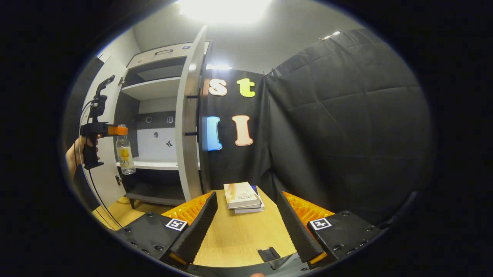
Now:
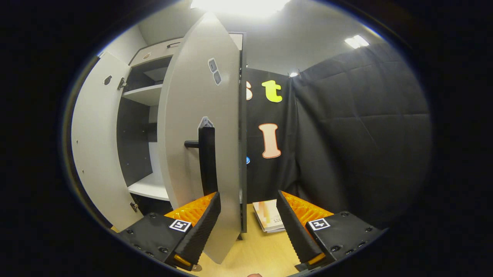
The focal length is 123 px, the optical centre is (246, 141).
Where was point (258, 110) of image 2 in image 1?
[231, 104]
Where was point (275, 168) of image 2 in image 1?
[249, 156]
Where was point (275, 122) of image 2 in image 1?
[248, 114]
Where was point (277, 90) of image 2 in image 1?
[251, 87]
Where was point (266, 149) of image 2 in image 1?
[239, 138]
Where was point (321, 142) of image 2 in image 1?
[289, 129]
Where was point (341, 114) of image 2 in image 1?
[304, 101]
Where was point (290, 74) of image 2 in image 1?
[265, 72]
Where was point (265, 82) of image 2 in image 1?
[240, 80]
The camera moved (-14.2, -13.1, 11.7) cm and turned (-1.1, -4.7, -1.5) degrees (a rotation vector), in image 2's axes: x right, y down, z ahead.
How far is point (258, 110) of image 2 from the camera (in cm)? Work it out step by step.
In image 1: (231, 104)
Lens distortion: too large to triangulate
Depth: about 102.0 cm
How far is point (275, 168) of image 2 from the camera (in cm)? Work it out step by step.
In image 1: (249, 156)
Lens distortion: too large to triangulate
Depth: about 103.0 cm
